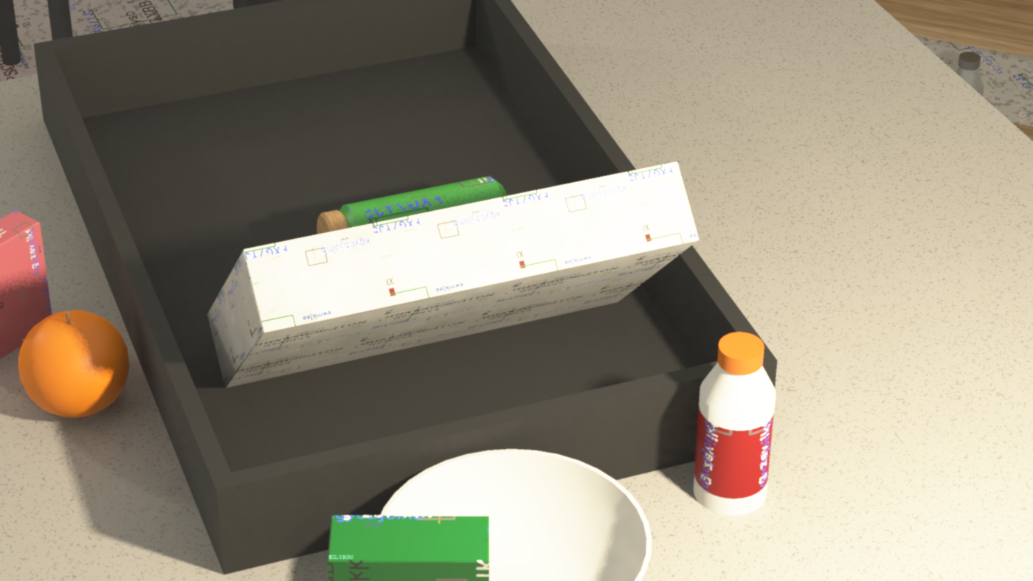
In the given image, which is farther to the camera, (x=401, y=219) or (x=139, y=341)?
(x=139, y=341)

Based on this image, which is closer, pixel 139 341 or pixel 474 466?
pixel 474 466

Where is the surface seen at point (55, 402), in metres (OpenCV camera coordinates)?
(-0.325, 0.079, 1.702)

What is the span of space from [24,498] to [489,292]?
0.352 metres

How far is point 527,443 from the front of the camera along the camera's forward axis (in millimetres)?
1637

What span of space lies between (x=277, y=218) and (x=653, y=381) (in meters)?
0.418

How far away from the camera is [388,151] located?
2017mm

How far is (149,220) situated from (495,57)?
1.176 ft

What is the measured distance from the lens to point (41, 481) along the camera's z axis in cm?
168.1

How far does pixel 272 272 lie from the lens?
158.4 cm

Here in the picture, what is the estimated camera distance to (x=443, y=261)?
1.613 meters

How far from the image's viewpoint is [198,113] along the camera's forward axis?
6.766ft

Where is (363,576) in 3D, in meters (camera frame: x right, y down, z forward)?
(-0.085, 0.159, 1.347)

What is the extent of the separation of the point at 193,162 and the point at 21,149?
149 millimetres

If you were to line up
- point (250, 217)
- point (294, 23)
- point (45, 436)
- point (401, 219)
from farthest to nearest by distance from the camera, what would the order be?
point (294, 23)
point (250, 217)
point (45, 436)
point (401, 219)

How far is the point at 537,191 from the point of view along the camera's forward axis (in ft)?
5.382

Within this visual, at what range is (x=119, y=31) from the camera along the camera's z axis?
203.1 centimetres

